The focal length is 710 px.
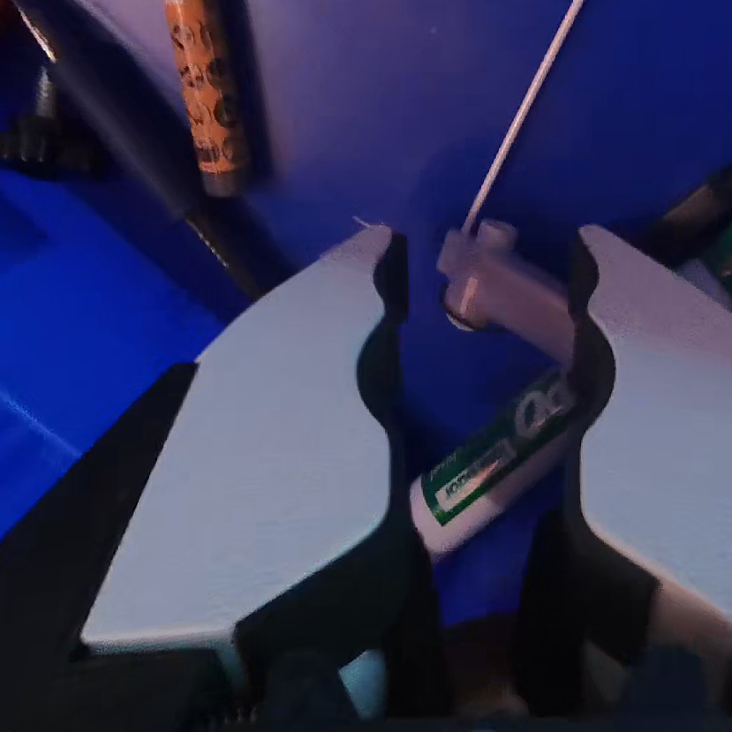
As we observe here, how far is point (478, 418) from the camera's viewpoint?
17.5 cm

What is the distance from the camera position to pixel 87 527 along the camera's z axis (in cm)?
8.0

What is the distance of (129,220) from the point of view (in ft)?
0.573

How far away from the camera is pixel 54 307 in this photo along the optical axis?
0.157 meters

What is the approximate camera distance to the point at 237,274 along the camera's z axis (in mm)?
161

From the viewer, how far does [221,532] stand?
0.077 m

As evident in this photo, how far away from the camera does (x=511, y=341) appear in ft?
0.529

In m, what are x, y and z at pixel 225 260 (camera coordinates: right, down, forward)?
(-0.028, -0.025, 0.160)

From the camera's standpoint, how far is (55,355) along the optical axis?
0.498ft

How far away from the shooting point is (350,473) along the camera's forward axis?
8.1 cm
